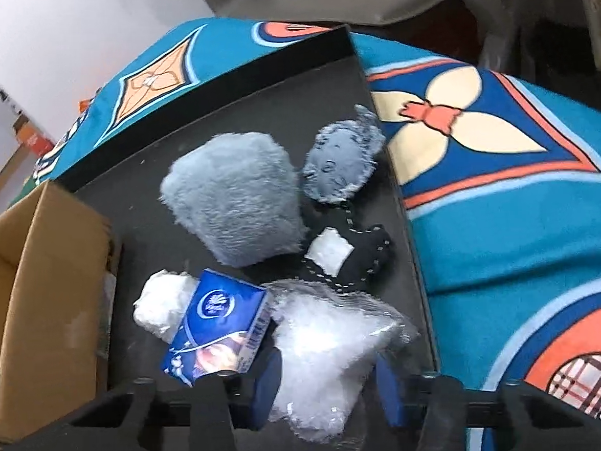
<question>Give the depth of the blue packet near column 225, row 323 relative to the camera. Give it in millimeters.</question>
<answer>Looks like 205 mm.</answer>
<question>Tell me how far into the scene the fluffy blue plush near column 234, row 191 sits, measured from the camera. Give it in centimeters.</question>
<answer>18.3 cm.</answer>
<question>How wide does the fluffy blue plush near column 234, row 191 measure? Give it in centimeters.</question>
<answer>roughly 6.8 cm</answer>
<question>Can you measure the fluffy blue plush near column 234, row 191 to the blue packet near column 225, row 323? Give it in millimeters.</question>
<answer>About 73 mm apart.</answer>
